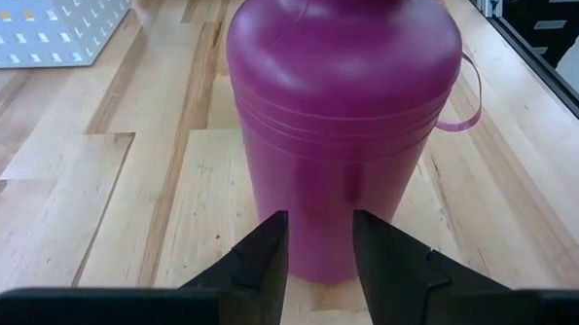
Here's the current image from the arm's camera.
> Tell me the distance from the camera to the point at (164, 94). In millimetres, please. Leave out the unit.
287
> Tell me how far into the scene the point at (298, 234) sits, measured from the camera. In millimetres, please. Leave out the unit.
133
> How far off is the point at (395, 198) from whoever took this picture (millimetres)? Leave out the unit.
123
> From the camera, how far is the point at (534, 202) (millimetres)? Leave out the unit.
203
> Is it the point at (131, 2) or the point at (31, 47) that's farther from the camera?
point at (131, 2)
